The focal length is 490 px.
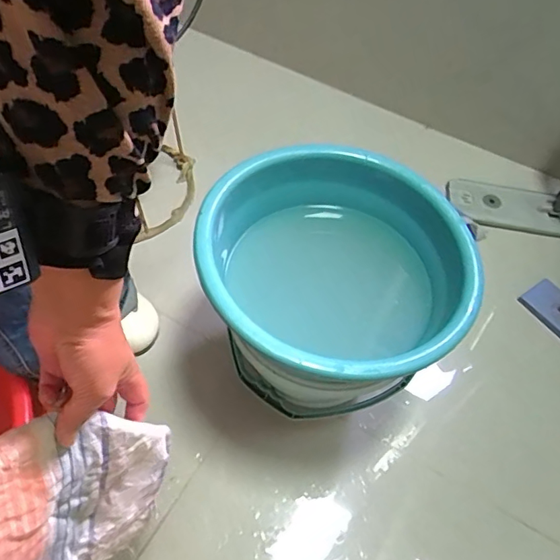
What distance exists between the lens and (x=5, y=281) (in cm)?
27.0

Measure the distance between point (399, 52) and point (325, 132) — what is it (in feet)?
1.766

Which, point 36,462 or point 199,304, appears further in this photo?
point 199,304

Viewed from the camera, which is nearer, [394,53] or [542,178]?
[394,53]

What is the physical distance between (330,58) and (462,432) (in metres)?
0.828

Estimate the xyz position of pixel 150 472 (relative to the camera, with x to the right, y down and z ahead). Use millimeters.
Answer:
(-124, 184, 471)

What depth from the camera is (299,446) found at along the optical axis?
773mm

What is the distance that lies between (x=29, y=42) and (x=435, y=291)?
54.6 cm

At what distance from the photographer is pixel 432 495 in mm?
729

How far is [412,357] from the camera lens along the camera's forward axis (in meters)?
0.533

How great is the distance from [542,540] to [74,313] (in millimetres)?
696

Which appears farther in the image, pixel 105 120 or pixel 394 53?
pixel 394 53

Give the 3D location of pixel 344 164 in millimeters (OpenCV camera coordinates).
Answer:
(91, -163, 697)

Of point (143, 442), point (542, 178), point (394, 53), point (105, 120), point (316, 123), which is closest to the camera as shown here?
point (105, 120)

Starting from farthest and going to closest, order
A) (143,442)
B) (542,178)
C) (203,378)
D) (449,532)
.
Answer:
(542,178) > (203,378) > (449,532) > (143,442)

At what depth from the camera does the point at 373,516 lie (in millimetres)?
720

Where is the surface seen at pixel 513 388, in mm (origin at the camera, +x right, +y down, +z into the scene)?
(415, 193, 876)

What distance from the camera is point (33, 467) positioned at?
371 millimetres

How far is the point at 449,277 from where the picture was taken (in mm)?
631

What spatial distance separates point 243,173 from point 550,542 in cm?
65.4

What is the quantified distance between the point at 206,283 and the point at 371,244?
28.7cm

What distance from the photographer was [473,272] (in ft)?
1.927

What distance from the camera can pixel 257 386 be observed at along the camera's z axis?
2.403 ft
